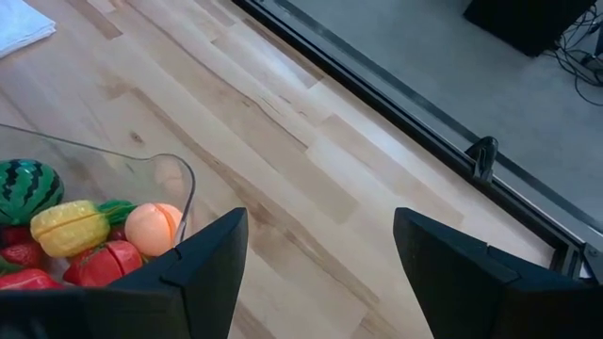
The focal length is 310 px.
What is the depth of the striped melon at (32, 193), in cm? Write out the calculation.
True size ≈ 5.1 cm
Opposite edges: (32, 160), (32, 217)
Apparent size = 217 - 160 = 57 px
Distance = focal length * true size / apparent size = 310 * 5.1 / 57 = 27.7 cm
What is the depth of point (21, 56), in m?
0.396
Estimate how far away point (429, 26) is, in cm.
217.7
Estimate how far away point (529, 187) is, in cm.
160.0
